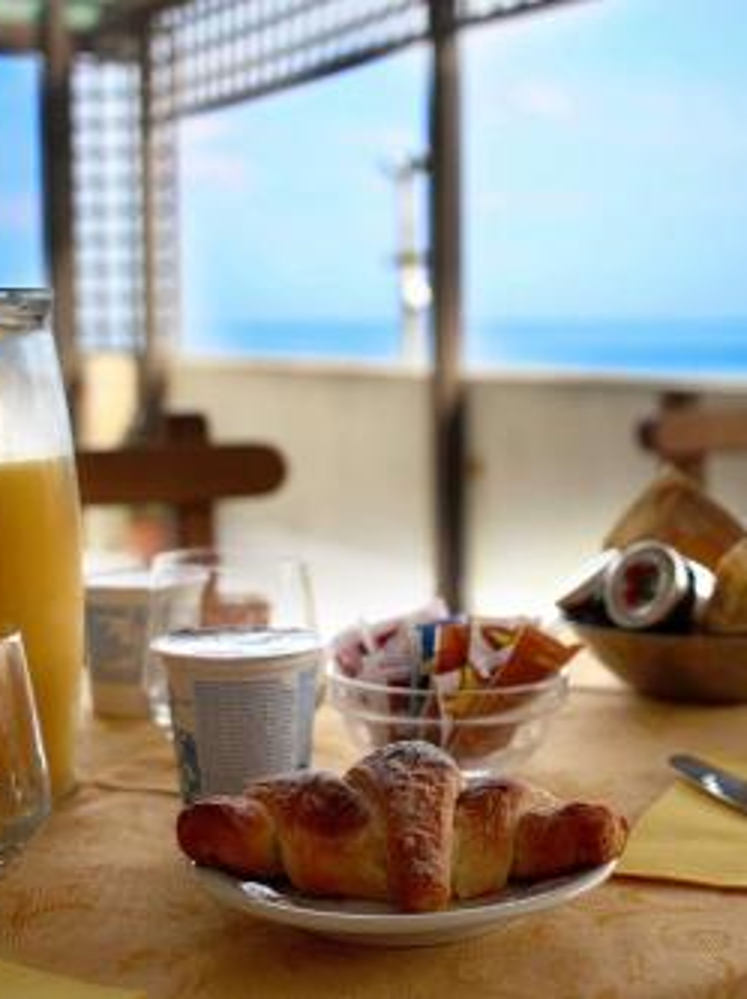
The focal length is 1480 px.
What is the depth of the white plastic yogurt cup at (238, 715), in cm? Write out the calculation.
Edges: (238, 629), (238, 792)
True span ≈ 8.9 cm
Span in the image = 792 − 629 = 163 px
Distance = focal length × true span ÷ span in the image = 1480 × 8.9 ÷ 163 = 80.8 cm
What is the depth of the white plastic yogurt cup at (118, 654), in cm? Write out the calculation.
Edges: (117, 570), (117, 719)
True span ≈ 10.9 cm
Span in the image = 719 − 570 = 149 px
Distance = focal length × true span ÷ span in the image = 1480 × 10.9 ÷ 149 = 108.3 cm
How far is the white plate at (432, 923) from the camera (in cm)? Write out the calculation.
Edges: (199, 880), (614, 872)
True span ≈ 17.3 cm
Span in the image = √((614 − 199)² + (880 − 872)²) = 415 px
Distance = focal length × true span ÷ span in the image = 1480 × 17.3 ÷ 415 = 61.7 cm
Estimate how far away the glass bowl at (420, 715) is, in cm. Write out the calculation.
Edges: (329, 696), (565, 699)
True span ≈ 14.3 cm
Span in the image = √((565 − 329)² + (699 − 696)²) = 236 px
Distance = focal length × true span ÷ span in the image = 1480 × 14.3 ÷ 236 = 89.7 cm
